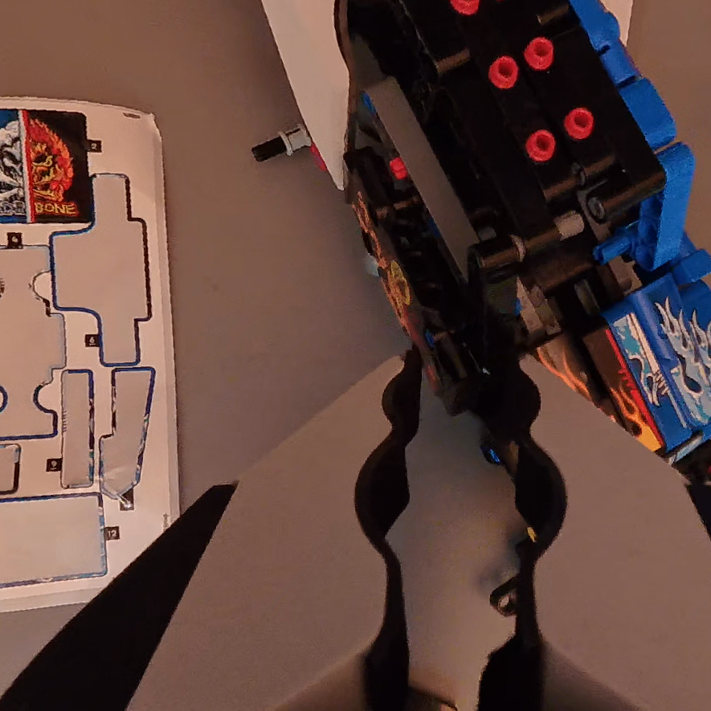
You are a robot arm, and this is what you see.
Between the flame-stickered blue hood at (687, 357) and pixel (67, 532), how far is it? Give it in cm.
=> 17.5 cm
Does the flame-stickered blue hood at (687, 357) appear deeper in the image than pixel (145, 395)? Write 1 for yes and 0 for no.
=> 0
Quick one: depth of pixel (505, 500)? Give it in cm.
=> 20.5 cm
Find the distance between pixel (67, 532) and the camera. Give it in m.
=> 0.196 m
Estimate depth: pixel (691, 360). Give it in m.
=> 0.145 m
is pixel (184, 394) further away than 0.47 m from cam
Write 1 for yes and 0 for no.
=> 0
